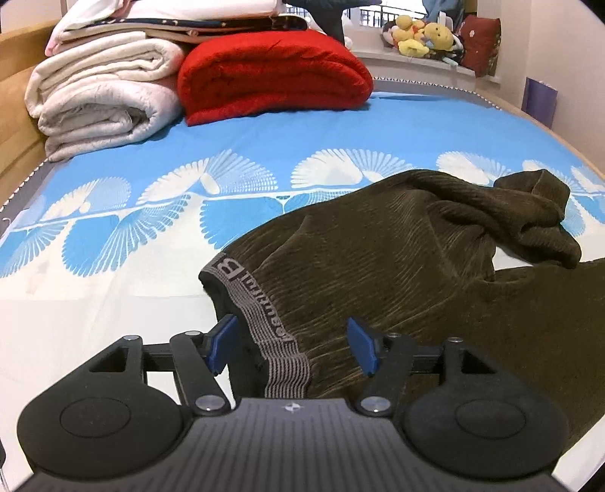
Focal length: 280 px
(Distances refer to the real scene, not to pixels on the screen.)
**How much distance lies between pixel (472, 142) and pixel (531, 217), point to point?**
About 19.2 inches, straight-line.

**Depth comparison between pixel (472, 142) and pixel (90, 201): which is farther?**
I'd go with pixel (472, 142).

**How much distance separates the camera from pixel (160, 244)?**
Its depth is about 16.7 inches.

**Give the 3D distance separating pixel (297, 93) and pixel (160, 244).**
About 25.3 inches apart.

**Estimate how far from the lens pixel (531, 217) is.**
Pixel (531, 217) sits about 13.3 inches away.

